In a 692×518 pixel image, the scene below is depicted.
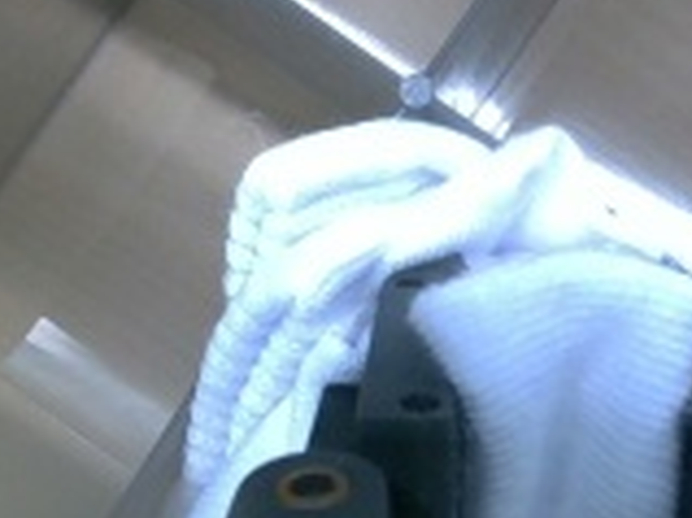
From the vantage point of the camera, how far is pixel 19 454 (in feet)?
0.482

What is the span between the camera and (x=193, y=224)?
0.521 ft

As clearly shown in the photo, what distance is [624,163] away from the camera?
149 mm

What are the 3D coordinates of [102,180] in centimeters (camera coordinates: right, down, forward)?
(-3.9, -1.3, 16.2)

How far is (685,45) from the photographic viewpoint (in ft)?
0.489

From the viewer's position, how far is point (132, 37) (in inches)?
6.42

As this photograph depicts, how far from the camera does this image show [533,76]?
0.499 feet

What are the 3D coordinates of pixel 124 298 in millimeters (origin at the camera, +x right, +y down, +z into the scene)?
(-35, 7, 160)

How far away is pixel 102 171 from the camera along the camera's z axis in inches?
6.38

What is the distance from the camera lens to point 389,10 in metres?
0.157

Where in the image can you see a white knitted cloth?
(563,393)
